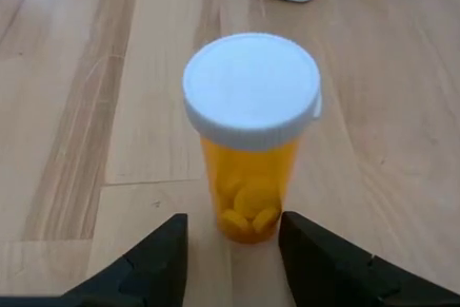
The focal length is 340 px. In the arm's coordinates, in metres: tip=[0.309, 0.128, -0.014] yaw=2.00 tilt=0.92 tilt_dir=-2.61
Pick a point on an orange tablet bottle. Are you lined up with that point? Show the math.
Orange tablet bottle: at (252, 134)
Going straight down, the gripper lands at: (234, 225)
Gap right in the image ≈ 0.006 m
Gap up in the image ≈ -0.002 m
Image right, in the arm's axes = (cos(yaw), sin(yaw)) = (cos(2.00), sin(2.00)) = (-0.416, 0.909)
Image up, in the arm's axes = (-sin(yaw), cos(yaw)) = (-0.909, -0.416)
Move = gap right · image right + gap up · image up = 0.006 · (-0.416, 0.909) + (-0.002) · (-0.909, -0.416) = (-0.001, 0.006) m
New position = tip + move = (0.309, 0.128) + (-0.001, 0.006) = (0.308, 0.134) m
Distance to move = √((-0.001)² + 0.006²) = 0.006 m
Lined up (within 0.02 m)? 0.006 < 0.02, so yes
